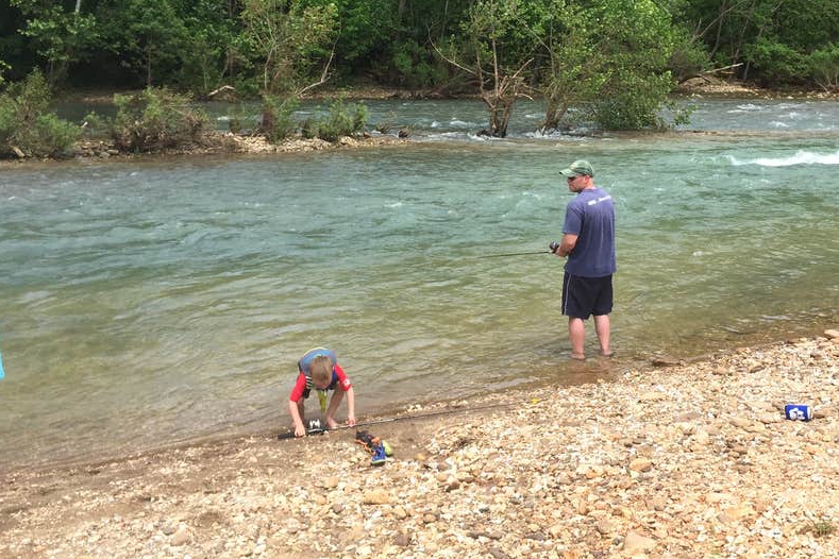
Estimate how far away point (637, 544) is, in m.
4.46
